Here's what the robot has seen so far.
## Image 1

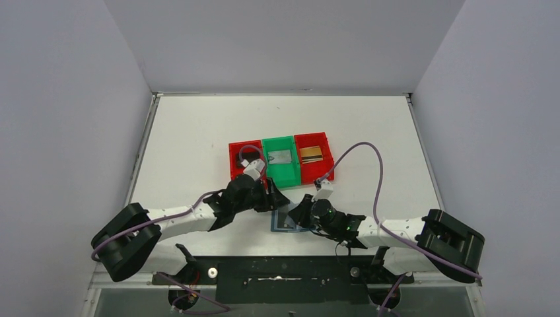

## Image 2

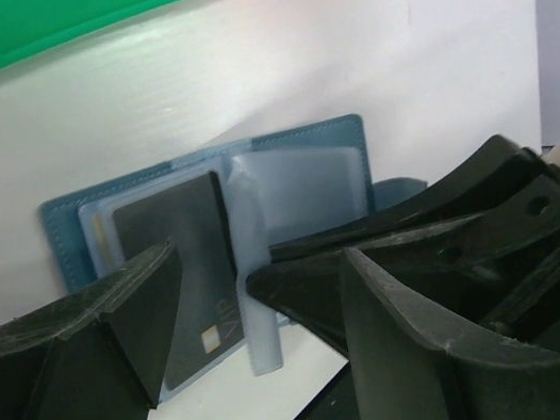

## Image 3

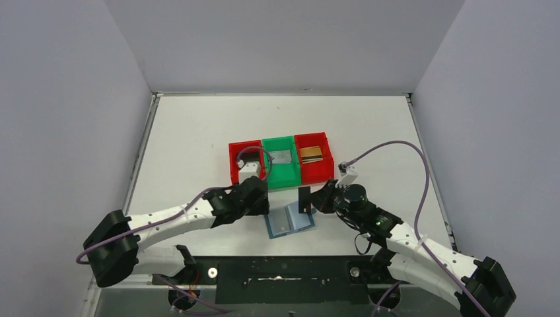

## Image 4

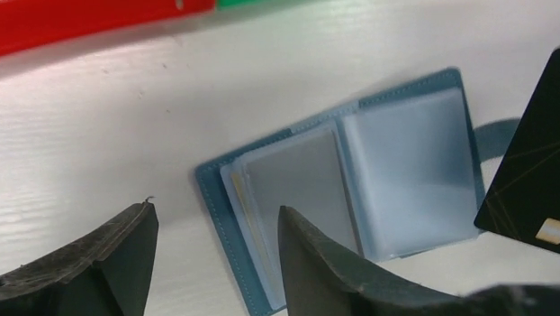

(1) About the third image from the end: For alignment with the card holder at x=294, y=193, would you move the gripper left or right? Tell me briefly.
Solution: My answer: right.
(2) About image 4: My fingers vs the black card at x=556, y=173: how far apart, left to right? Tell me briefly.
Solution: Looks like 16.0 centimetres to the right.
